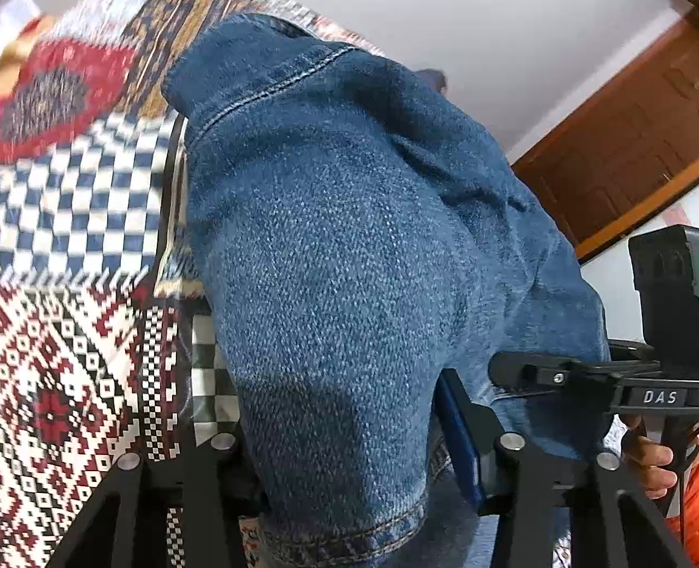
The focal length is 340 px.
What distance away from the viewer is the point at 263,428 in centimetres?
7.3

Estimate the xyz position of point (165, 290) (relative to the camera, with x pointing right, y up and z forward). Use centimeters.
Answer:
(-10.6, -0.3, 17.2)

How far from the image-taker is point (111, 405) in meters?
0.132

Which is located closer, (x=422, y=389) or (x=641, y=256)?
(x=422, y=389)

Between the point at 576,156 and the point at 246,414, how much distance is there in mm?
2169

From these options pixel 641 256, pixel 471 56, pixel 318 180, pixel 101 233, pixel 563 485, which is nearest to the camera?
pixel 563 485

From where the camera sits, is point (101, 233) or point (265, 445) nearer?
point (265, 445)

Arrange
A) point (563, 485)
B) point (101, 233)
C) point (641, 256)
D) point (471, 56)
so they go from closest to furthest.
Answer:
point (563, 485), point (641, 256), point (101, 233), point (471, 56)

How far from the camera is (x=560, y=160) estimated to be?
5.440ft

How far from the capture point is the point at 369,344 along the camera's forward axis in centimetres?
7.5

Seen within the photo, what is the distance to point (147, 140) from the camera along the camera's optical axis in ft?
0.650

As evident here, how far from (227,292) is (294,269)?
2.0cm

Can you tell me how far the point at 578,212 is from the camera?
1548 mm

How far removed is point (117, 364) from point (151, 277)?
0.181 ft

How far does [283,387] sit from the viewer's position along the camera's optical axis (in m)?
0.073

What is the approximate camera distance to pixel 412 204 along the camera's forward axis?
0.092 meters

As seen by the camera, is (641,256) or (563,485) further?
(641,256)

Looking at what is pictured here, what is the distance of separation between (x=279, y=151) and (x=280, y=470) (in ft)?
0.288

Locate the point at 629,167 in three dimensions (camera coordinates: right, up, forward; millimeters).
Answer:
(1490, 651, 1250)

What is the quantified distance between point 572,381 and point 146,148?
11.48 inches

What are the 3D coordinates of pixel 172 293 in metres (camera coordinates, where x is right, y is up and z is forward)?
(-0.102, -0.005, 0.173)

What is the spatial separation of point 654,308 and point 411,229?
0.151m

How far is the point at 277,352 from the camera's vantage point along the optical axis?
75mm
